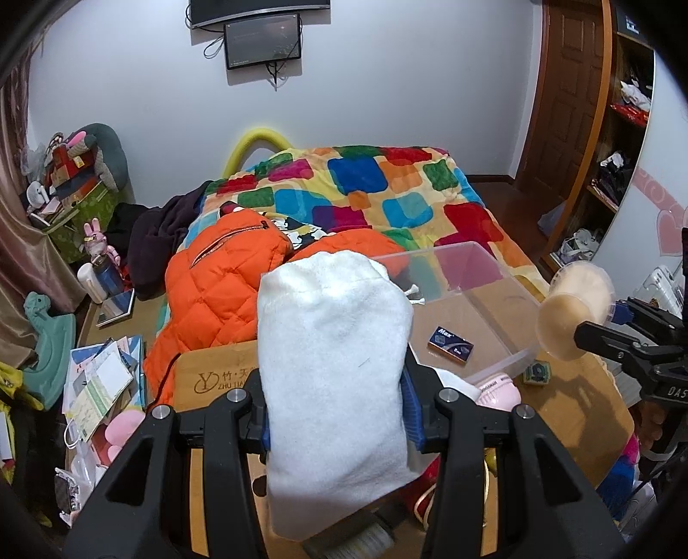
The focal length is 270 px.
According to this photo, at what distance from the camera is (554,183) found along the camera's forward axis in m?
1.523

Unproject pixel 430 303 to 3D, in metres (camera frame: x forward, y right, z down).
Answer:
(0.321, 0.109, 0.032)

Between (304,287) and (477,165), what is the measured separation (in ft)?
7.842

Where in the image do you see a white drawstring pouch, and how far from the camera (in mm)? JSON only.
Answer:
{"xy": [333, 379], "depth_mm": 82}

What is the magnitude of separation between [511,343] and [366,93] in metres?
1.600

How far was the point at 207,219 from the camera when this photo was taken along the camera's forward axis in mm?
628

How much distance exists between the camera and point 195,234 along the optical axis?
2.048ft

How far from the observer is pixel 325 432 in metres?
0.073

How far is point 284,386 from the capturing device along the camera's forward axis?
77 millimetres

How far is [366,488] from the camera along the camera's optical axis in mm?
74

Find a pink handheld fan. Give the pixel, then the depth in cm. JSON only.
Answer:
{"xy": [499, 389], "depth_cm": 16.4}

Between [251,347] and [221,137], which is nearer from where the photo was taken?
[251,347]

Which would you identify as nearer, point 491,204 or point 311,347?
point 311,347

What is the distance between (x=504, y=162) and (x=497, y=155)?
14.7 cm

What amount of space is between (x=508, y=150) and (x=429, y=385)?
260.5 centimetres

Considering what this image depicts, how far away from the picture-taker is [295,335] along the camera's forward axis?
0.085 m

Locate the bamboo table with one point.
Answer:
(572,413)

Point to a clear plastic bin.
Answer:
(486, 297)

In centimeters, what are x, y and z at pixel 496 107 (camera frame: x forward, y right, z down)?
(152.6, 120.8, -135.6)

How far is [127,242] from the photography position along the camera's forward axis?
2.336ft

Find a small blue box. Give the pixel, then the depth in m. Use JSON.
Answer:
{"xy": [450, 351], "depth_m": 0.252}

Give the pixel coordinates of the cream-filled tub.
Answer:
[574,316]

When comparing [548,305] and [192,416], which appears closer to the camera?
[192,416]
